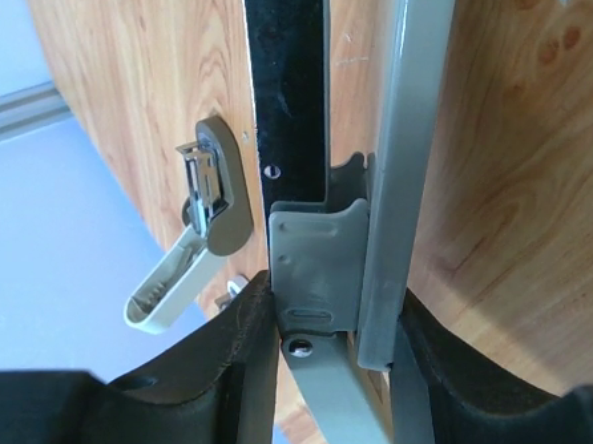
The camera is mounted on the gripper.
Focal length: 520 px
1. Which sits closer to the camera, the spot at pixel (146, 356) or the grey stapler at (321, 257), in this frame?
the grey stapler at (321, 257)
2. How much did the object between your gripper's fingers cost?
Can't tell from the photo.
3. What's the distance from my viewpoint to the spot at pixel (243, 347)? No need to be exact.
Roughly 93 millimeters.
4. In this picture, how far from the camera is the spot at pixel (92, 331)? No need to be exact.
The depth is 488 millimeters.
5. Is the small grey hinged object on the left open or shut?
It's open.
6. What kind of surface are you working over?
It is a surface with a brown wood grain.
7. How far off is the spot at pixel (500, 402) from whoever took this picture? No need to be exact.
Roughly 65 millimeters.
